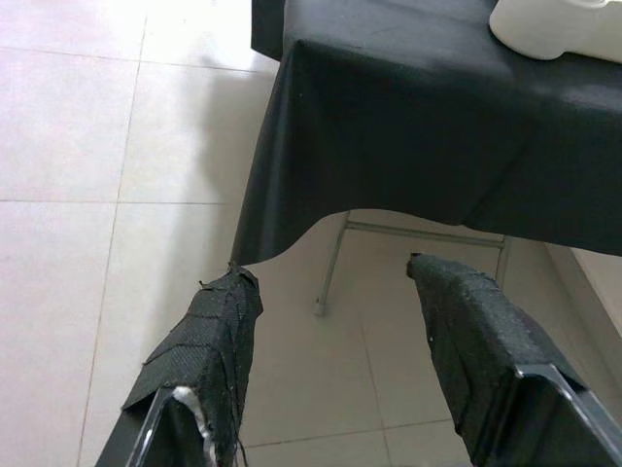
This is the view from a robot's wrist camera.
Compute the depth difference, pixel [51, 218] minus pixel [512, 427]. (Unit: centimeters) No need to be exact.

80 centimetres

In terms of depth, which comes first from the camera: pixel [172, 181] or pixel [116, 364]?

pixel [116, 364]

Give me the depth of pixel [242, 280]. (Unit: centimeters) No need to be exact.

9 centimetres

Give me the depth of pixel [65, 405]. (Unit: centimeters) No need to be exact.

69 centimetres

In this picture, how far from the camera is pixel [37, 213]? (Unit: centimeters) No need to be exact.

86 centimetres

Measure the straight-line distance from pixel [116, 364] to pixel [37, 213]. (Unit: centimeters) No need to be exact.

39 centimetres

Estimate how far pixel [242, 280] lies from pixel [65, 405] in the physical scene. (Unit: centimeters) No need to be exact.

80 centimetres

